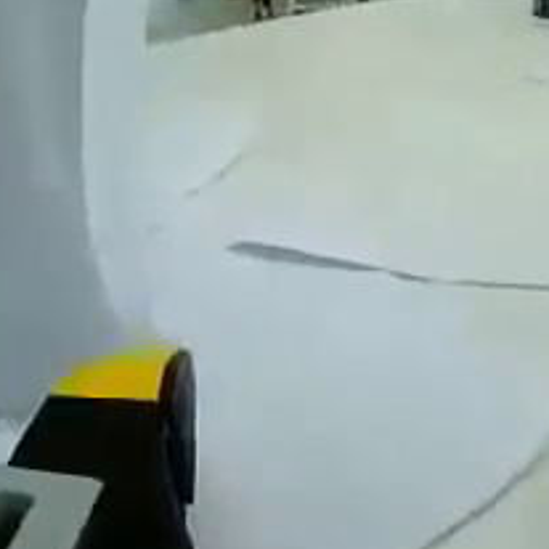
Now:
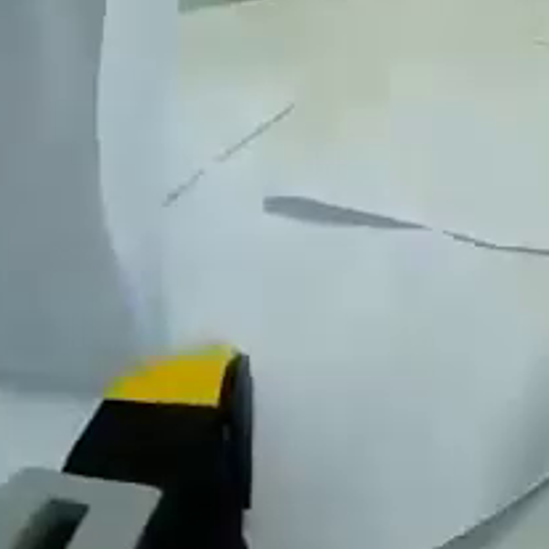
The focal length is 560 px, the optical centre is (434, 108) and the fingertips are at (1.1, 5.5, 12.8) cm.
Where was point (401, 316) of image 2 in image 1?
[364, 351]
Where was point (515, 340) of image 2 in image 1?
[465, 370]
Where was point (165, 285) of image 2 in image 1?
[152, 322]
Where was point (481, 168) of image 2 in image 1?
[435, 204]
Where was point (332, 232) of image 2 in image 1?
[299, 274]
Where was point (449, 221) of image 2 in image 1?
[399, 259]
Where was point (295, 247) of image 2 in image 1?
[266, 288]
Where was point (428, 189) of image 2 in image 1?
[384, 223]
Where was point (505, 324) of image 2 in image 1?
[455, 355]
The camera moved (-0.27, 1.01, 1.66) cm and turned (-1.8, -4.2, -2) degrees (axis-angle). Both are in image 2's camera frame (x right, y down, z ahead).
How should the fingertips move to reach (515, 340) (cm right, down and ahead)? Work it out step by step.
Same point in image 1: (465, 370)
Lens distortion: too large to triangulate
Depth by eye ≈ 13.5 cm
Right of the camera ≈ 2.1 cm
Down from the camera ≈ 6.0 cm
From the fingertips = (right, down, depth) − fingertips = (2.1, 6.0, 13.5) − (1.1, 5.5, 12.8) = (1.0, 0.5, 0.7) cm
Would closing now pinch that exact spot? maybe
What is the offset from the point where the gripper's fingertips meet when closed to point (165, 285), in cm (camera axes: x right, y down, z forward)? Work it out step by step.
Same point in image 1: (152, 322)
Lens distortion: too large to triangulate
Depth by eye ≈ 15.4 cm
Right of the camera ≈ -8.4 cm
Down from the camera ≈ 5.5 cm
From the fingertips = (right, down, depth) − fingertips = (-8.4, 5.5, 15.4) − (1.1, 5.5, 12.8) = (-9.5, 0.0, 2.6) cm
Would closing now pinch that exact spot? no
